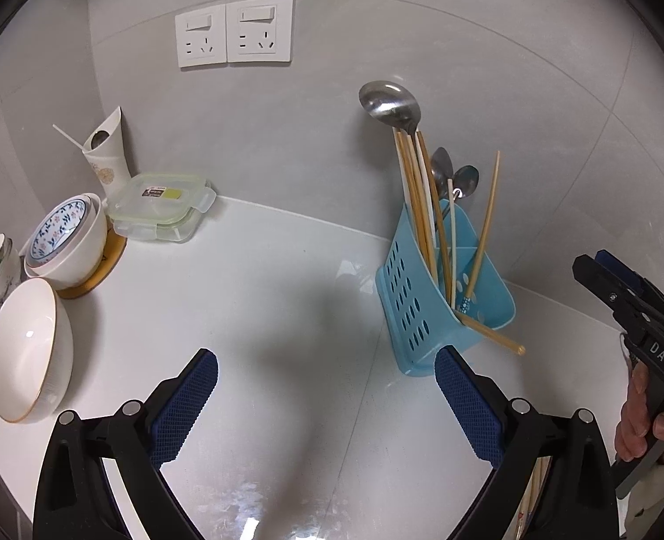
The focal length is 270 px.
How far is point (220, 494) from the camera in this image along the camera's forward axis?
0.188 metres

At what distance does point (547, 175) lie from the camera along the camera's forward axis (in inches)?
9.73

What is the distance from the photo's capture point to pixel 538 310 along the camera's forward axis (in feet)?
1.226

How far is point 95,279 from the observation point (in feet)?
1.011

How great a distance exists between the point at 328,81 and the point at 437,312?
0.888 feet

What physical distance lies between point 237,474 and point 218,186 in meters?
0.433

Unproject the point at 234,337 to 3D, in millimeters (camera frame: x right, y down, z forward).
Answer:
(-115, 79, 300)

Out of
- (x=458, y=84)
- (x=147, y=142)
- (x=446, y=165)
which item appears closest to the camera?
(x=458, y=84)

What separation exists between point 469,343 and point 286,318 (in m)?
0.209

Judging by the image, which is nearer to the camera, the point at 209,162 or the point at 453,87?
the point at 453,87

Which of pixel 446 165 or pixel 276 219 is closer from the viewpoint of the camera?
pixel 446 165

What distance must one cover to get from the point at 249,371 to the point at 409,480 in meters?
0.217

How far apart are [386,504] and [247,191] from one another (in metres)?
0.477

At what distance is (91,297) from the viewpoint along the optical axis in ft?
0.967

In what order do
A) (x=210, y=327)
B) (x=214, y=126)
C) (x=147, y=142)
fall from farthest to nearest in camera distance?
1. (x=147, y=142)
2. (x=214, y=126)
3. (x=210, y=327)

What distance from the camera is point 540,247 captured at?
0.328 metres

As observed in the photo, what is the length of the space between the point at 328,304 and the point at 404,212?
0.148 metres

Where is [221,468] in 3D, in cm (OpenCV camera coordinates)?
(-11.2, 20.4, 20.6)

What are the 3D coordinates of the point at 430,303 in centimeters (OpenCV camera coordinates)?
(8.7, 2.9, 22.8)

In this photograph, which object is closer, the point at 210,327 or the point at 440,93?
the point at 440,93

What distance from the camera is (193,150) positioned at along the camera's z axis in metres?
0.376

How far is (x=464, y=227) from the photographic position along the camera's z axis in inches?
10.96

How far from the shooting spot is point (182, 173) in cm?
42.2
